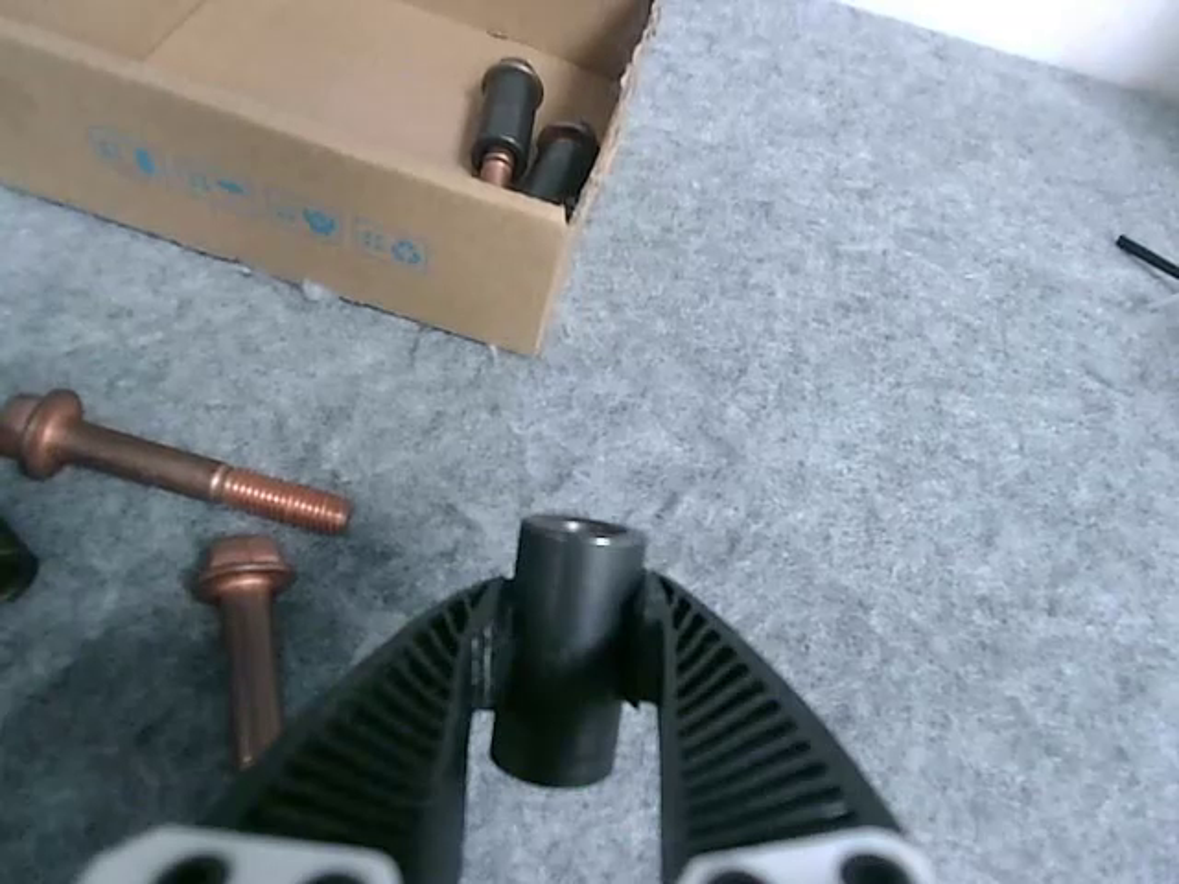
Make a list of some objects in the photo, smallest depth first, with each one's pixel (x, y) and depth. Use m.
copper bolt: [242, 575]; 0.172 m
copper bolt: [48, 433]; 0.179 m
cardboard box: [325, 142]; 0.191 m
copper bolt: [496, 168]; 0.257 m
thin black rod: [1132, 247]; 0.327 m

